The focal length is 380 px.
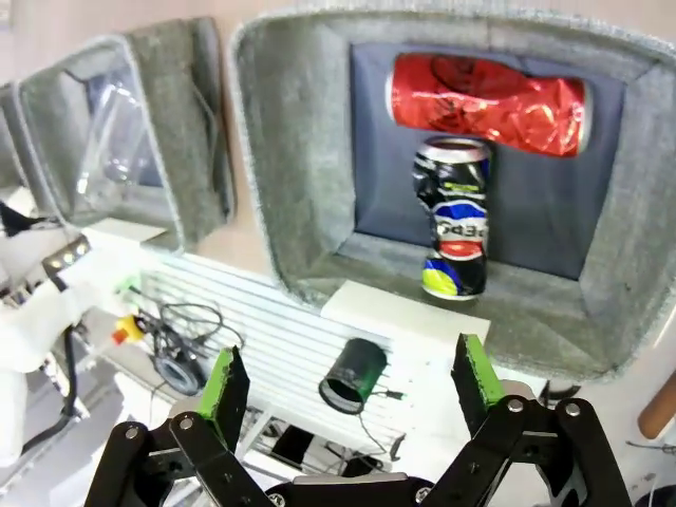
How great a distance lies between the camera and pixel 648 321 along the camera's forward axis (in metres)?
0.18

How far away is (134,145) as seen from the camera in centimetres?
41.8

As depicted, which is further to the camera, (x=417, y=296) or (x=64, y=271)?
(x=64, y=271)

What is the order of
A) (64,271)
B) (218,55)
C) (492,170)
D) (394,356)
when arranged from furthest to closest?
(64,271)
(394,356)
(218,55)
(492,170)

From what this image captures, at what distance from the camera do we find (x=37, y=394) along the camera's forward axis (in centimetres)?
213.7

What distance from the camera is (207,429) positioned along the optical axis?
9.3 centimetres

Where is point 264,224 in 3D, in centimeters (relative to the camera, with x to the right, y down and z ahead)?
(-5.3, -2.7, 28.1)

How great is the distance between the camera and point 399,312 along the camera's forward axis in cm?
29.4

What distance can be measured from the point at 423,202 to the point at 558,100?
0.12 metres

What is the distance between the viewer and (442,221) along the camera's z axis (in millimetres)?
262

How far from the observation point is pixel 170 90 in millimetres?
278

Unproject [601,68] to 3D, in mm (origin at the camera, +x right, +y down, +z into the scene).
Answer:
(171, -124, 184)

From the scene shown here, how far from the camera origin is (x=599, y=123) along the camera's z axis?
0.21 m

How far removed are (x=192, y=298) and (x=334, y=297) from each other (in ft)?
1.83

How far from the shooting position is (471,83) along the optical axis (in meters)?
0.21

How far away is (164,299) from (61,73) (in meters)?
0.57

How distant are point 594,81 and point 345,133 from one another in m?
0.19

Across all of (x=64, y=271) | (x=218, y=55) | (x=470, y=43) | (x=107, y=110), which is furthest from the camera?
(x=64, y=271)

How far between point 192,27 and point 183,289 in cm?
59.1

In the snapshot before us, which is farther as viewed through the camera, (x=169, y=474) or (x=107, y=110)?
(x=107, y=110)

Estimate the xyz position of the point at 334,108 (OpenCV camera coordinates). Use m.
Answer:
(-0.002, -0.119, 0.286)

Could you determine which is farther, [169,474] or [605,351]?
[605,351]

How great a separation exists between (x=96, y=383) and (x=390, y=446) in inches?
115.69
